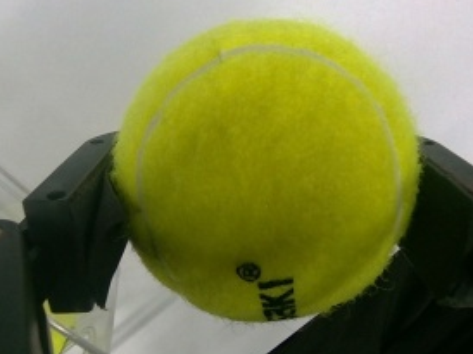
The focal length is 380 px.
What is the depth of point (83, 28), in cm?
19.4
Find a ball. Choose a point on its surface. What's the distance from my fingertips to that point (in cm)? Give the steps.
Where the fingertips would meet: at (258, 163), depth ≈ 10.8 cm
Ball: at (264, 168), depth ≈ 7.6 cm
Ahead = object depth - fingertip depth = 7.6 - 10.8 = -3.2 cm
Right of the fingertips ≈ 0.0 cm
Down from the fingertips ≈ 0.2 cm
Straight-line distance = √(ahead² + right² + down²) = √((-3.2)² + 0.0² + 0.2²) = 3.2 cm
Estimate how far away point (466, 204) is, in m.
0.076
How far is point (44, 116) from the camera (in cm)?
19.8
